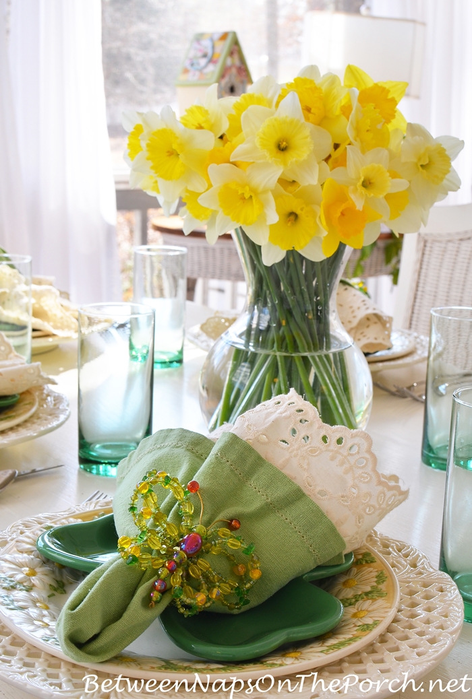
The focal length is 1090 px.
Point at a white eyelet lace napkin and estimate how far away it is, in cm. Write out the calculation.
Pixel: (321, 462)
Opposite edges: (254, 408), (387, 513)
Span in the image = sqrt((387 - 254)^2 + (513 - 408)^2) = 169 px
Physical span ≈ 10.5 cm
Depth = focal length * physical span / span in the image = 1090 * 10.5 / 169 = 67.7 cm
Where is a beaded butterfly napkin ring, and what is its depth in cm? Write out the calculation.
Pixel: (186, 550)
Opposite edges: (131, 495), (242, 606)
Span in the image = sqrt((242 - 131)^2 + (606 - 495)^2) = 157 px
Physical span ≈ 8.9 cm
Depth = focal length * physical span / span in the image = 1090 * 8.9 / 157 = 61.8 cm
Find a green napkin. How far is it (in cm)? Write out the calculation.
Pixel: (222, 498)
Opposite edges: (56, 626), (292, 481)
Span in the image = sqrt((292 - 56)^2 + (626 - 481)^2) = 277 px
Physical span ≈ 16.4 cm
Depth = focal length * physical span / span in the image = 1090 * 16.4 / 277 = 64.5 cm
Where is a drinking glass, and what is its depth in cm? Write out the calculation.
Pixel: (113, 382)
Opposite edges: (106, 475), (121, 302)
Span in the image = sqrt((121 - 106)^2 + (475 - 302)^2) = 174 px
Physical span ≈ 14.4 cm
Depth = focal length * physical span / span in the image = 1090 * 14.4 / 174 = 90.2 cm
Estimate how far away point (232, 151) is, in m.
0.827
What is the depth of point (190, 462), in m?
0.681
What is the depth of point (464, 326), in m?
0.964
